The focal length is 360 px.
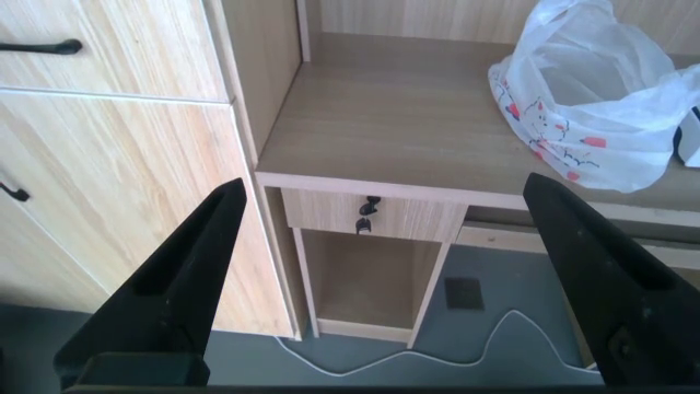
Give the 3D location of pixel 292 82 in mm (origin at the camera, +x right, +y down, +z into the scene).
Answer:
(-105, -244, 670)

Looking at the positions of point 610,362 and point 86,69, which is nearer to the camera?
point 610,362

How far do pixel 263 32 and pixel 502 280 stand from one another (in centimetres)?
105.6

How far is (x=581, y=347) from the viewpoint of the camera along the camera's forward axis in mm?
1040

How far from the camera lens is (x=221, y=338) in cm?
108.4

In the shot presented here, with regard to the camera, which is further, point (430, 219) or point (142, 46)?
point (430, 219)

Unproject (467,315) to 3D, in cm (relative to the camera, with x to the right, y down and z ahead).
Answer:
(37.3, 32.4, 111.7)

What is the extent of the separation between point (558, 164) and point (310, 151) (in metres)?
0.368

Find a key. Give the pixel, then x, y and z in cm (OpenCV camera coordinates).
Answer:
[366,213], at (2.9, 0.4, 54.5)

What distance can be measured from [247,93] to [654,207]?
1.871 ft

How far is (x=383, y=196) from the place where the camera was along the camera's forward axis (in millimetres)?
543

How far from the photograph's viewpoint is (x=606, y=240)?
9.5 cm

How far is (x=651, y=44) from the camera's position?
53.1cm

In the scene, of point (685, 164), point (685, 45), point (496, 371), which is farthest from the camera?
point (496, 371)

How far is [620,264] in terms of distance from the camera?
8.9cm

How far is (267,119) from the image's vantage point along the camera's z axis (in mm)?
552

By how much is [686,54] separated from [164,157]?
104.2 centimetres

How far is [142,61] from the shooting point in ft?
1.331

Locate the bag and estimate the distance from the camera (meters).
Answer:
(596, 93), 0.608 meters
